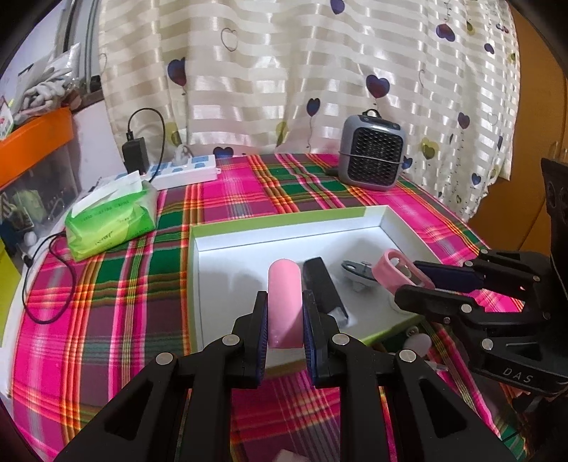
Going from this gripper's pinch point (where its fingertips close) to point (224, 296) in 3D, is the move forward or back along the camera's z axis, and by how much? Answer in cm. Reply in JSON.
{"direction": "forward", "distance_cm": 5.7}

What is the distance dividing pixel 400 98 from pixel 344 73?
0.168 metres

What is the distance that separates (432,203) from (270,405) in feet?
1.496

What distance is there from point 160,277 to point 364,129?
35.9 cm

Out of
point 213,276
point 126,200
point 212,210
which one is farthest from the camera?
point 212,210

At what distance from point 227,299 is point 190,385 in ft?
0.404

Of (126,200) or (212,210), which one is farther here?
(212,210)

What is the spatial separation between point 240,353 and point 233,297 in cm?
11.7

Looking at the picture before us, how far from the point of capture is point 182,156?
1.185 feet

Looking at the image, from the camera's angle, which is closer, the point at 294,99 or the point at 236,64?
the point at 236,64

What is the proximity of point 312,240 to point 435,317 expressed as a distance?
16.9 centimetres

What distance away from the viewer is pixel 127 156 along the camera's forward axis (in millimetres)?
294

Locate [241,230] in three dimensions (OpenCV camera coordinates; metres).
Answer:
(-0.044, -0.011, 0.224)

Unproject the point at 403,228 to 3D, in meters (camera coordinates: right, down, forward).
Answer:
(0.147, -0.015, 0.240)

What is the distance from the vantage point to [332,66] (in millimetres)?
350

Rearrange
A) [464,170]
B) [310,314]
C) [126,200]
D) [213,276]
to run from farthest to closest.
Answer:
1. [464,170]
2. [126,200]
3. [213,276]
4. [310,314]

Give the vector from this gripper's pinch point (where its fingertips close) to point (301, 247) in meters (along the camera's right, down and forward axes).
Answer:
(0.020, -0.028, 0.113)

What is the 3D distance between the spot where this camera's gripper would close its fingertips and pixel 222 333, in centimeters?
7.0

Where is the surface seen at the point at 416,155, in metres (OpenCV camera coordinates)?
(0.398, -0.257, 0.533)

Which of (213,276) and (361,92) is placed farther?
(361,92)

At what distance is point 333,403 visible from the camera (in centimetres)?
12.2

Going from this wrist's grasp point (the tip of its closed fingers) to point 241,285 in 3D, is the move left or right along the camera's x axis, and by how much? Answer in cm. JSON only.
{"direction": "left", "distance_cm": 3.9}

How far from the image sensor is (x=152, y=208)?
24.4 centimetres

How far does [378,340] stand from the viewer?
0.148 meters

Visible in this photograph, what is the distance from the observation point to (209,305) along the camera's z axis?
0.178m

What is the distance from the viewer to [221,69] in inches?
11.95

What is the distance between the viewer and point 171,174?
0.331 meters
